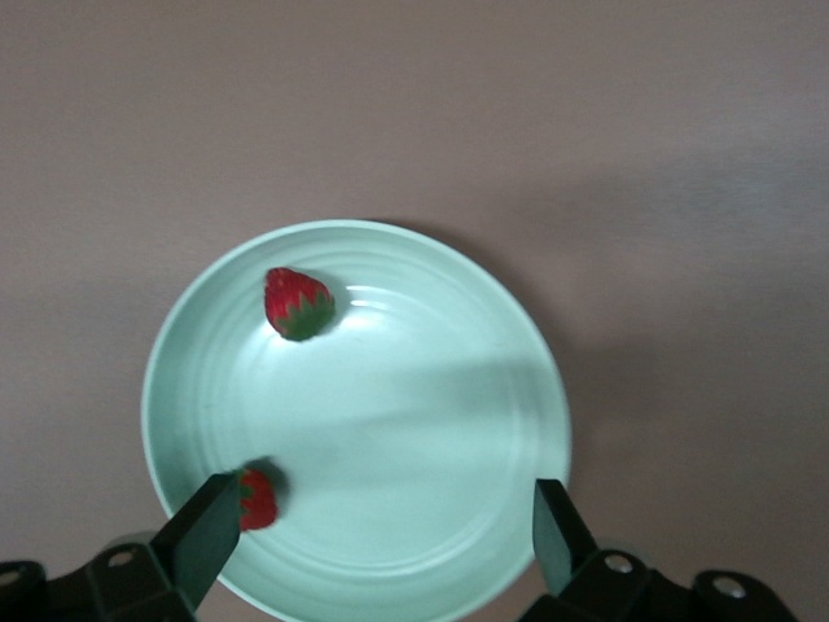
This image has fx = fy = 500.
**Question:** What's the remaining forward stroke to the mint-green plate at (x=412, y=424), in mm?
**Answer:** 82 mm

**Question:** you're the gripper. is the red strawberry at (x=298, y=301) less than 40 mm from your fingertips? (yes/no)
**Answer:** no

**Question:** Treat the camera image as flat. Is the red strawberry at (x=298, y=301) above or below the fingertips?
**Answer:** above

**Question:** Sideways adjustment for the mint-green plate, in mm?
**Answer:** 7 mm to the right

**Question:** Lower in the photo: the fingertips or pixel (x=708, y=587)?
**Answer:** pixel (x=708, y=587)

